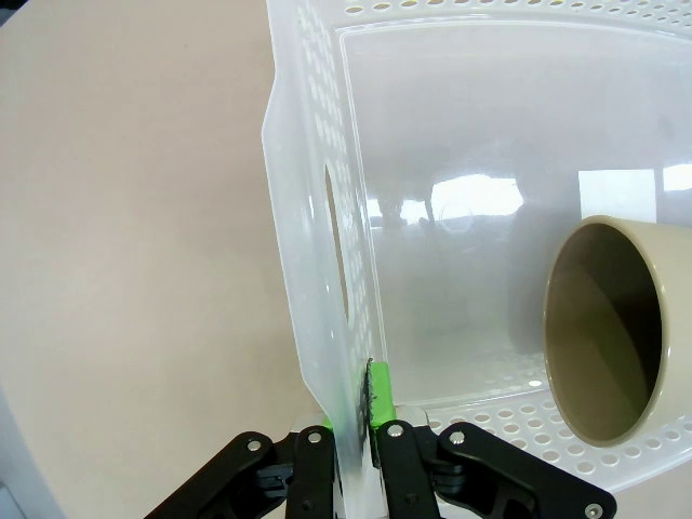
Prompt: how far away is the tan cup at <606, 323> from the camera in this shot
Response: 16.3 centimetres

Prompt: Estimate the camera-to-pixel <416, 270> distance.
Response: 19.2 centimetres

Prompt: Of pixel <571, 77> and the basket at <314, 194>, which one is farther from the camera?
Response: Pixel <571, 77>

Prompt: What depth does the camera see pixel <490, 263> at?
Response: 18.5 centimetres

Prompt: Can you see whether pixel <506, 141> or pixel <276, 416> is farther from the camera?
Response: Pixel <276, 416>

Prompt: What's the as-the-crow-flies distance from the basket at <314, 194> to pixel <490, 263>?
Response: 11.9 centimetres

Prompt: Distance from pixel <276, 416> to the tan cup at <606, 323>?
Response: 19.3 centimetres

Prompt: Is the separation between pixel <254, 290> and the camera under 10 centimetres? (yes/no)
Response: No

